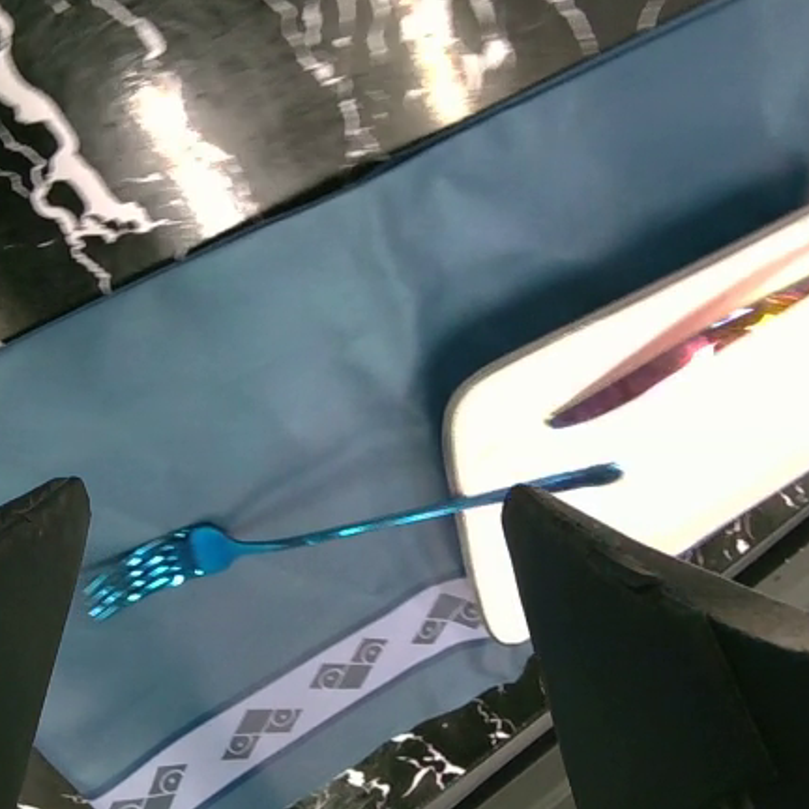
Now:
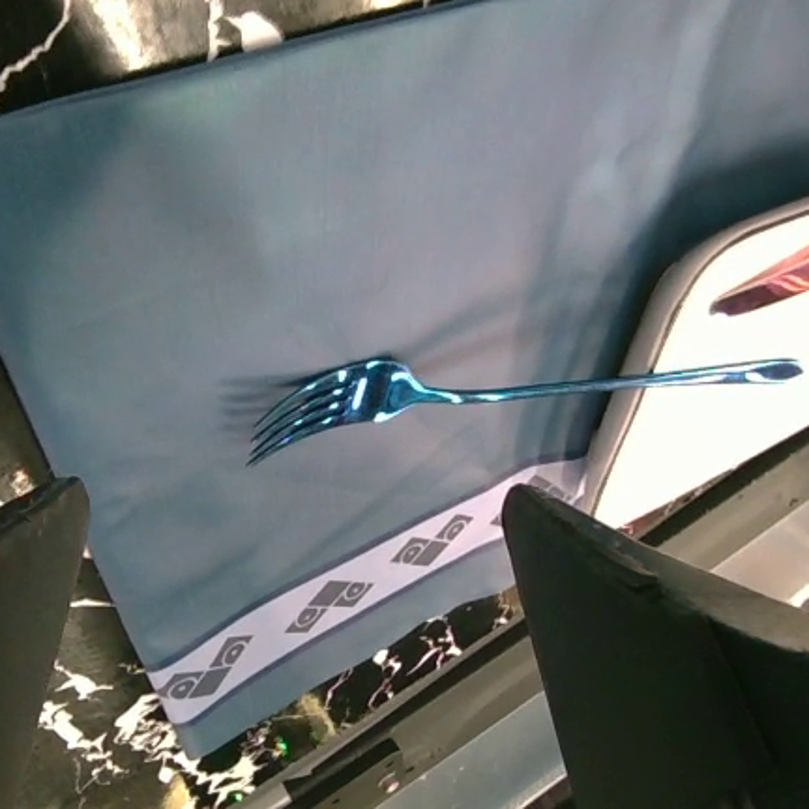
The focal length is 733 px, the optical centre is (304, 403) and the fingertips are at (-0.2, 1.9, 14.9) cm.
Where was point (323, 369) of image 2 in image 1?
[144, 541]
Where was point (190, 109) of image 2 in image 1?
out of view
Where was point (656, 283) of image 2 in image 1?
[447, 415]
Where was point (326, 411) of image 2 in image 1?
[161, 572]
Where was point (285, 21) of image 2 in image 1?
out of view
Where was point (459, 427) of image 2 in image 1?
[317, 565]
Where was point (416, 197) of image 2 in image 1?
[169, 407]
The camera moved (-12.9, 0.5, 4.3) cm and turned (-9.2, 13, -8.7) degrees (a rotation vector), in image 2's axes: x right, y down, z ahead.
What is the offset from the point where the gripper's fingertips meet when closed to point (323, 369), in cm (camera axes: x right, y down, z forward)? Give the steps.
Same point in image 1: (144, 541)
Lens distortion: small
Corrected for the turn = (144, 541) rotated by (9.2, -13, 8.7) degrees = (-50, 387)
Shift in x = -50 - 323 = -373 px
Pixels from centre = -50 - 304 = -354 px
Depth = (focal length * move right - pixels from centre * move ahead) / shift = (733 * (-12.9) - (-354) * 4.3) / (-373) = (-9455.7 - (-1522.2)) / (-373) = -7933.5 / (-373) = 21.3 cm
Right of the camera = (x - centre x) * depth / focal length = (323 - 304) * 21.3 / 733 = 0.6 cm
Down from the camera = (y - centre y) * depth / focal length = (369 - 403) * 21.3 / 733 = -1.0 cm
Offset = (right, down, depth) - fingertips = (0.6, -1.0, 21.3) - (-0.2, 1.9, 14.9) = (0.8, -2.9, 6.4) cm
Between the fingers? no
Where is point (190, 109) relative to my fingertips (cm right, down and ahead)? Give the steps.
Same point in image 1: out of view, so can't triangulate
Depth ≈ 14.5 cm
Right of the camera = (x - centre x) * depth / focal length = (190 - 304) * 14.5 / 733 = -2.3 cm
Down from the camera = (y - centre y) * depth / focal length = (109 - 403) * 14.5 / 733 = -5.8 cm
Offset = (right, down, depth) - fingertips = (-2.3, -5.8, 14.5) - (-0.2, 1.9, 14.9) = (-2.1, -7.7, -0.4) cm
Between the fingers? no
